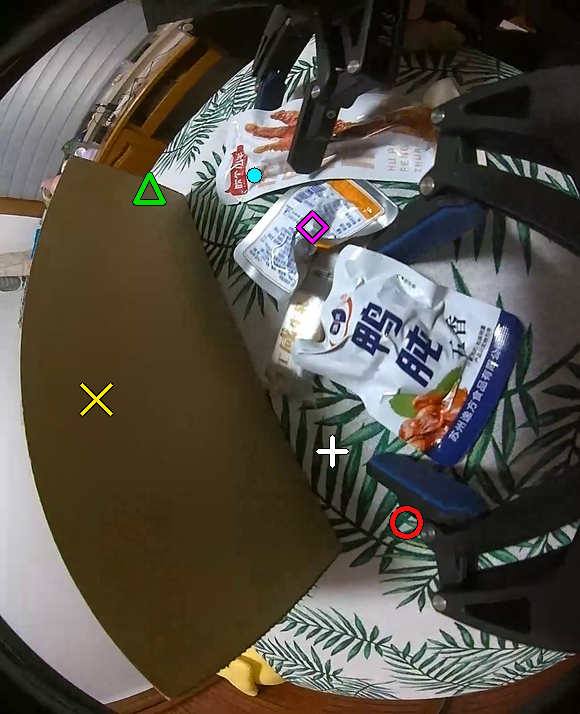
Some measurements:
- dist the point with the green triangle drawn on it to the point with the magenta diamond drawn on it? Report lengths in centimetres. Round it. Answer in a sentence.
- The straight-line distance between the point with the green triangle drawn on it and the point with the magenta diamond drawn on it is 16 cm.
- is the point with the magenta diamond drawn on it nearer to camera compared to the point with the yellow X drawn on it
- No
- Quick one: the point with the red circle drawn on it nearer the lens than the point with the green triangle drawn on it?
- Yes
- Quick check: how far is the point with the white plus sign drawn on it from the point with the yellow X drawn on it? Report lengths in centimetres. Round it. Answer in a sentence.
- As the crow flies, the point with the white plus sign drawn on it to the point with the yellow X drawn on it is 11 cm.
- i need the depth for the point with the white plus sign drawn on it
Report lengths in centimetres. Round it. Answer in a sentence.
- The point with the white plus sign drawn on it lies at roughly 13 cm from the camera.
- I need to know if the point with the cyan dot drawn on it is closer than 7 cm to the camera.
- No
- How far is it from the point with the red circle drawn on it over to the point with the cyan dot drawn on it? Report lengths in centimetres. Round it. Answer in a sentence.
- The direct distance between the point with the red circle drawn on it and the point with the cyan dot drawn on it works out to 23 cm.
